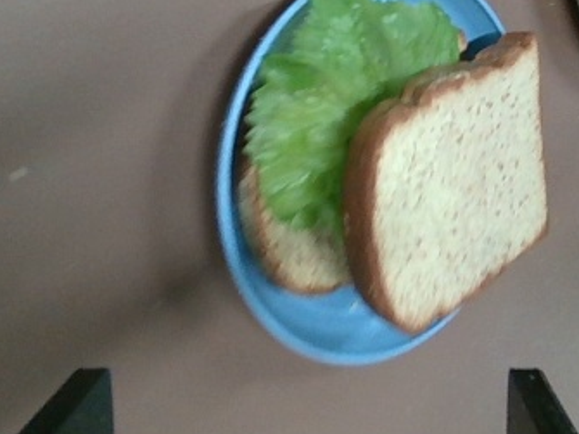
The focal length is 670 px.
What lateral offset do the fingertips have to make up to be aligned with the slice @ [446, 206]?

Looks like 5.2 centimetres right.

how far ahead along the gripper direction is the slice @ [446, 206]

Around 14.4 centimetres to go.

In the image, to point at the slice @ [446, 206], up or down for the end effector?

Up, in the camera frame.

